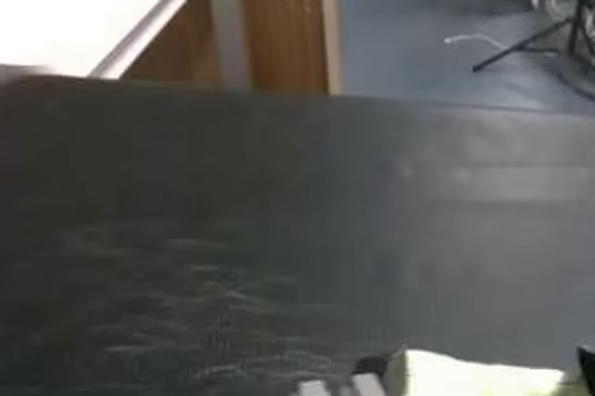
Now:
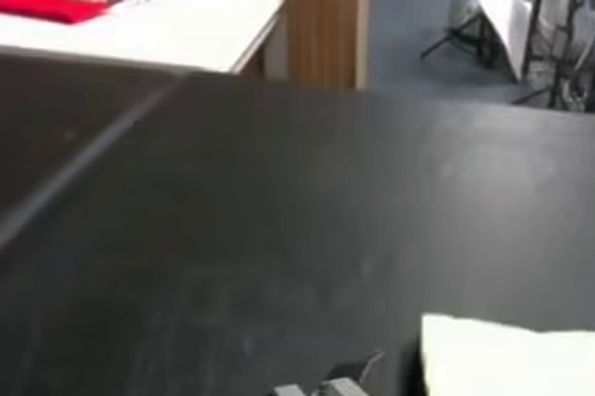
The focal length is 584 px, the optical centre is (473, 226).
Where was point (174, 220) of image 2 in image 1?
out of view
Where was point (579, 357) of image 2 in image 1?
out of view
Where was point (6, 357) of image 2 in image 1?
out of view
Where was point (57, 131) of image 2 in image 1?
out of view
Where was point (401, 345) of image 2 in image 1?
out of view
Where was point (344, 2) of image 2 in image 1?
out of view
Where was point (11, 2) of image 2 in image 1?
out of view
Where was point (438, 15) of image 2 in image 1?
out of view
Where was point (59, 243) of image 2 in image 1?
out of view
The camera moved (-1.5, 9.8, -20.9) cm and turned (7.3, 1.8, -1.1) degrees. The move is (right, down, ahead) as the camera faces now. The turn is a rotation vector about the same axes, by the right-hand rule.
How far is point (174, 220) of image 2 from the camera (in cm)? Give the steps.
Same point in image 1: out of view, so can't triangulate
Depth: about 35.8 cm
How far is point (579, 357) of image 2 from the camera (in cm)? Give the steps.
Same point in image 1: out of view, so can't triangulate
Depth: about 29.3 cm
